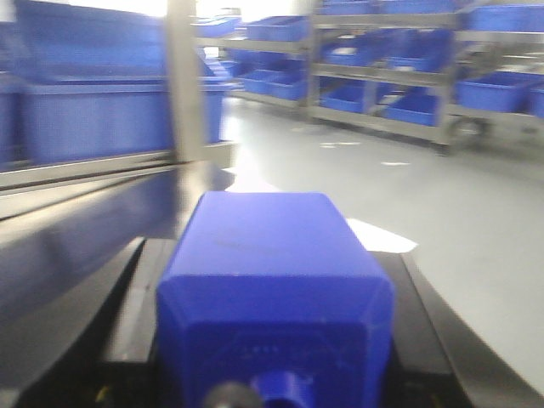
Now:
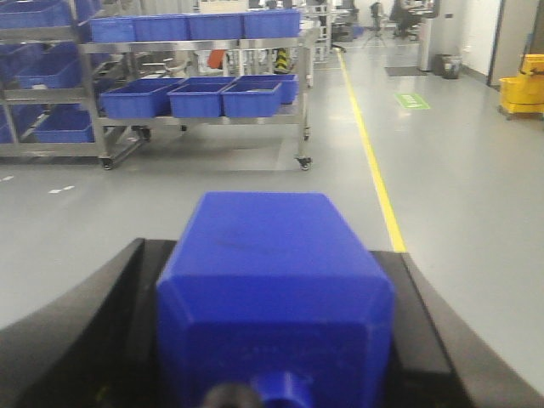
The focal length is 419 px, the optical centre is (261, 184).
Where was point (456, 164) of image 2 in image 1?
out of view
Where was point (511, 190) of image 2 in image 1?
out of view
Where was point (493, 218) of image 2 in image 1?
out of view
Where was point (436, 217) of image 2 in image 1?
[520, 221]
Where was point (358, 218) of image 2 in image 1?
[433, 215]
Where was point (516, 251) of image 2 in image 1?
out of view
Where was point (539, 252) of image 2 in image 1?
out of view
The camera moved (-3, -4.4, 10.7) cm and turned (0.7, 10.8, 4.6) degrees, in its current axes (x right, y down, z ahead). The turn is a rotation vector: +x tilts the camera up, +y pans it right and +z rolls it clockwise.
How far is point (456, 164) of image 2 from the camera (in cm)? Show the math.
Match in image 1: out of view, so can't triangulate
Estimated depth ≈ 279.0 cm
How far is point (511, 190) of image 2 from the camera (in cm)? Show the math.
Match in image 1: out of view, so can't triangulate
Estimated depth ≈ 240.4 cm
